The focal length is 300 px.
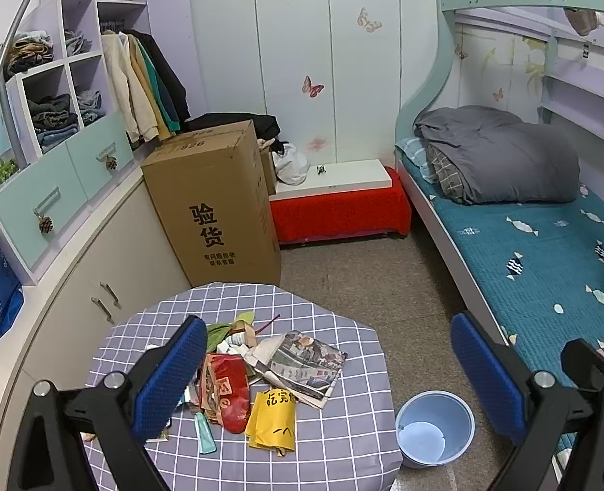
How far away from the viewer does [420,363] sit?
1.12m

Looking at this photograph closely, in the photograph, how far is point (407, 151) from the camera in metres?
1.62

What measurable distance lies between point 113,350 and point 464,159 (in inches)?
56.73

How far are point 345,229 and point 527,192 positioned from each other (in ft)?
3.35

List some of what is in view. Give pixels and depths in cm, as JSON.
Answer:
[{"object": "folded newspaper", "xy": [308, 361], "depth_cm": 45.7}, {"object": "yellow packet", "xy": [274, 417], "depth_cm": 35.9}, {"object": "green strip", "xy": [205, 433], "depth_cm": 38.5}, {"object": "grey checked cloth", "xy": [325, 480], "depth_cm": 31.4}, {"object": "tall cardboard box", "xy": [216, 199], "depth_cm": 116.1}, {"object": "empty light-blue bin", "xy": [436, 428], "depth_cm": 86.7}]

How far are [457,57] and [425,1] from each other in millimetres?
402

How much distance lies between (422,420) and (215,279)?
1.13m

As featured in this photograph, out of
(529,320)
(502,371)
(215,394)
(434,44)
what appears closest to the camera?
(502,371)

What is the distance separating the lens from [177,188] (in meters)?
1.12

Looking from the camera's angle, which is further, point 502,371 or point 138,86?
point 138,86

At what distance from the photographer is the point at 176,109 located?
1.27 metres

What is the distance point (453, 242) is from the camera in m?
1.09

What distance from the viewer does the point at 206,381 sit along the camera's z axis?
0.40 metres

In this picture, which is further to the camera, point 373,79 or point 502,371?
point 373,79

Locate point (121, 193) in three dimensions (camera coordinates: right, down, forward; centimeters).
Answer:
(-71.2, -19.1, 99.8)

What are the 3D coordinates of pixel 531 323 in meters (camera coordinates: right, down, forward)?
(0.702, 0.254, 0.700)

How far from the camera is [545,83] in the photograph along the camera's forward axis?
1.31m

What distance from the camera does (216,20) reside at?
1249mm
